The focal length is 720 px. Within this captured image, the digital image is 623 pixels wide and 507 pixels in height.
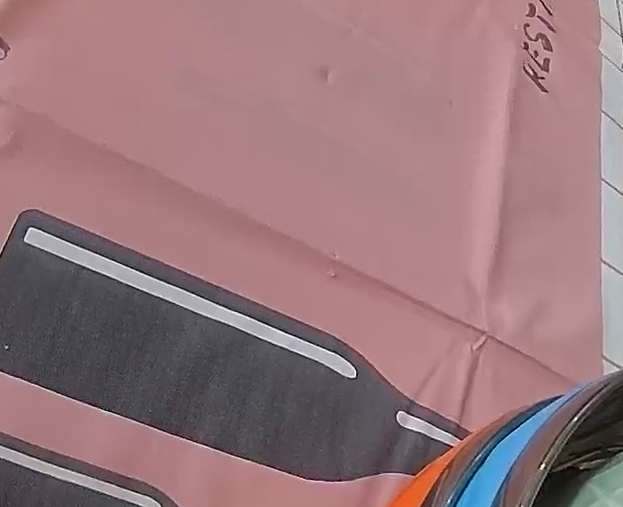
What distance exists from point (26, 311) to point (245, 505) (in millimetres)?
75

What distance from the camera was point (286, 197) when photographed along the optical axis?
0.23 metres

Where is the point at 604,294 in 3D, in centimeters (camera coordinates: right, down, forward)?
(12.1, 1.5, 28.5)

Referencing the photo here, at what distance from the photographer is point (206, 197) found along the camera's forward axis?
212mm

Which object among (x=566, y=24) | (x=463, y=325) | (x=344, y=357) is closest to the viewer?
(x=344, y=357)

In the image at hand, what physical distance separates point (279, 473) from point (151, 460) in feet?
0.12

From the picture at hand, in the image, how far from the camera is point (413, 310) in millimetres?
230

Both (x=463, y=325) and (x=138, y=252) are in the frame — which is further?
(x=463, y=325)

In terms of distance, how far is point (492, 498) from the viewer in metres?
0.11

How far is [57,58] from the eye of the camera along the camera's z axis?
207mm

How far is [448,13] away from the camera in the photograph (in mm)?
315

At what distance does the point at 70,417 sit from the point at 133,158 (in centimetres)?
7.6

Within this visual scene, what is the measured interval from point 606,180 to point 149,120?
0.703ft

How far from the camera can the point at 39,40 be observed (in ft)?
0.68

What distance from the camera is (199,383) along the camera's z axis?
186mm

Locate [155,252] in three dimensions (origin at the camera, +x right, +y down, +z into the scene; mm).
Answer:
(-43, -1, 197)

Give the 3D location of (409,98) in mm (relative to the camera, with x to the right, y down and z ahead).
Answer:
(36, -60, 274)

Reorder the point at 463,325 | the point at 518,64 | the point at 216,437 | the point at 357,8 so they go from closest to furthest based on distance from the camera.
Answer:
the point at 216,437 → the point at 463,325 → the point at 357,8 → the point at 518,64

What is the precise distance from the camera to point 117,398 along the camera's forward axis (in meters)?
0.17

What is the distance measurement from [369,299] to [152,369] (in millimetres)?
74

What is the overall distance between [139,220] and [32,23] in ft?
0.25

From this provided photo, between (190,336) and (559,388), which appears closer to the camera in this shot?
(190,336)
